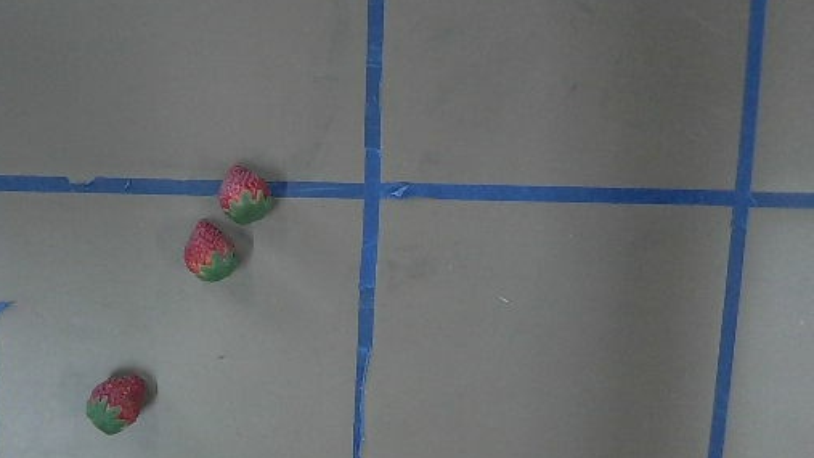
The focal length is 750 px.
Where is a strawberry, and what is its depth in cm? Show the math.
Position in the image: (244, 195)
Edges: (224, 183), (267, 212)
Apparent span = sqrt((267 - 224)**2 + (212 - 183)**2) = 52 px
Physical span ~ 3.0 cm
Depth = focal length * physical span / apparent span = 750 * 3.0 / 52 = 43.3 cm
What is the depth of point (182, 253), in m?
0.471
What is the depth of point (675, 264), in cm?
47.6
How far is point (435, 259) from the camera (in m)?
0.474
